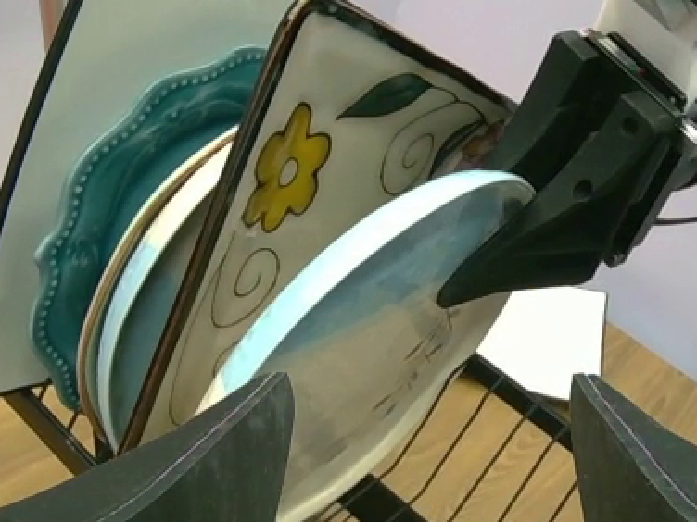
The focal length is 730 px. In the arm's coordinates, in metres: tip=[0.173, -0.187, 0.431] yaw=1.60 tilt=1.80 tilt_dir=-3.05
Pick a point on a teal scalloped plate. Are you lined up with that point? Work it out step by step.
Teal scalloped plate: pixel (188, 108)
Where the gripper would land if it went straight down: below the picture
Error right in the picture ≈ -0.097 m
Error up in the picture ≈ 0.172 m
Picture right, in the arm's axes = (cos(yaw), sin(yaw)) = (cos(1.60), sin(1.60)) = (-0.029, 1.000)
Picture up, in the arm's axes = (-sin(yaw), cos(yaw)) = (-1.000, -0.029)
Move = error right · picture right + error up · picture up = -0.097 · (-0.029, 1.000) + 0.172 · (-1.000, -0.029) = (-0.169, -0.102) m
Goal = tip + move = (0.173, -0.187) + (-0.169, -0.102) = (0.004, -0.289) m
Length of the move = √((-0.169)² + (-0.102)²) = 0.197 m
Lined up (within 0.02 m)? 0.197 ≥ 0.02, so no
